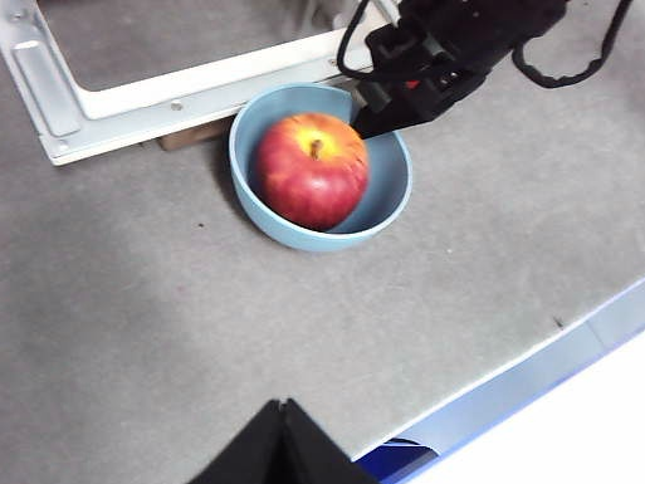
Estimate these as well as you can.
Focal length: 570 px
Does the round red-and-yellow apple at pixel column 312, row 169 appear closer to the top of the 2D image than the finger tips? yes
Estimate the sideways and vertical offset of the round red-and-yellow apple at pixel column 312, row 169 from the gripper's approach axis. right 1.7 centimetres and up 2.7 centimetres
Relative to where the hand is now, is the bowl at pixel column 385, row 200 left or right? right
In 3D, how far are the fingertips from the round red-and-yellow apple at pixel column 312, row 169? about 24.0 centimetres
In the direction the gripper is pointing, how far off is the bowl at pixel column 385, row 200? about 27.0 centimetres
